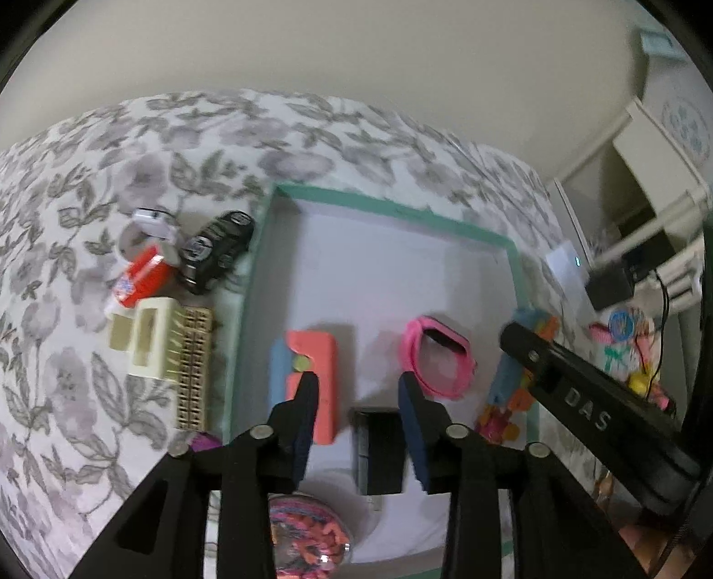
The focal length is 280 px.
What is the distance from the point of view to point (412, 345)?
188mm

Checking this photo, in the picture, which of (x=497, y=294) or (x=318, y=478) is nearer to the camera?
(x=318, y=478)

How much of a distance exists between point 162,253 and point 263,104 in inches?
9.75

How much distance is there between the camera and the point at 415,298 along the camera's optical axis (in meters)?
0.222

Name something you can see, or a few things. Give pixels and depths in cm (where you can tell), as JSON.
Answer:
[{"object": "coral-and-blue carrot knife", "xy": [325, 388]}, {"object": "pink band", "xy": [442, 364]}, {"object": "white clip", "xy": [150, 219], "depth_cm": 16.0}, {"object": "black charger block", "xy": [379, 451], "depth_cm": 13.4}, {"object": "red tube", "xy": [143, 280], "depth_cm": 14.2}, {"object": "teal-rimmed white tray", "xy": [512, 251], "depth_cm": 24.8}]

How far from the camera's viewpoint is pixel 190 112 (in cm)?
25.0

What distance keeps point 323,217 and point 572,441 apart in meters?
0.363

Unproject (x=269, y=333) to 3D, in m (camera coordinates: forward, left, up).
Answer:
(0.181, 0.059, -0.029)

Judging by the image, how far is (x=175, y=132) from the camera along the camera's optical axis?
0.233 meters

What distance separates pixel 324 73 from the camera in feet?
0.943

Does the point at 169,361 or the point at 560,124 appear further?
the point at 560,124

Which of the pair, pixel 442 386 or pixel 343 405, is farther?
pixel 442 386

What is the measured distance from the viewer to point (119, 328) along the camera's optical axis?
0.130m

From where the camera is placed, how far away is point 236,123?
0.256 metres

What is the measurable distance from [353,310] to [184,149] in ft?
0.754

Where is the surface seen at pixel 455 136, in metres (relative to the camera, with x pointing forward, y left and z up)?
(0.359, -0.149, 0.234)

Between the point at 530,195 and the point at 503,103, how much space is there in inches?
6.02

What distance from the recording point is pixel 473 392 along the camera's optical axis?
0.204 metres
